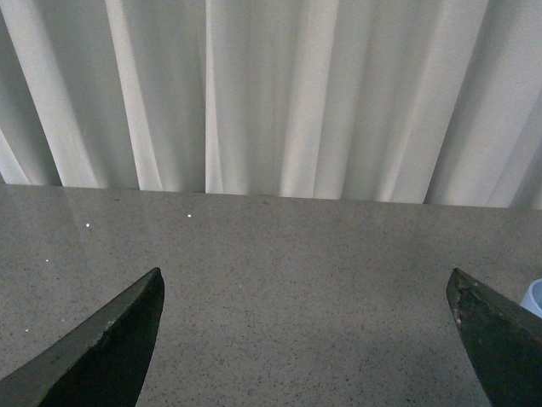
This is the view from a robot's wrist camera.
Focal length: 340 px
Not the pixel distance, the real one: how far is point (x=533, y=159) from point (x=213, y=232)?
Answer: 60.1 centimeters
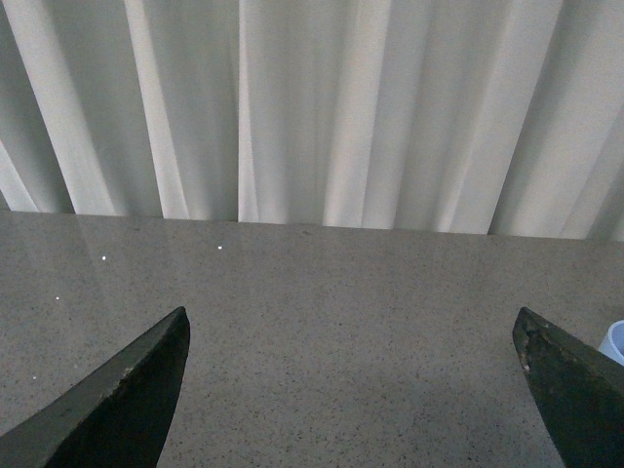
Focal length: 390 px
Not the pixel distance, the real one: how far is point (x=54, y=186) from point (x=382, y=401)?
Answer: 65.0 centimeters
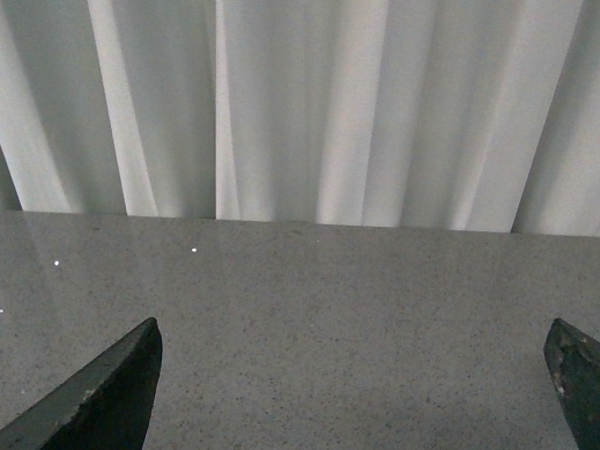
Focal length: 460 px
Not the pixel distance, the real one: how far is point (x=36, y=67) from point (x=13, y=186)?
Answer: 21.8 centimeters
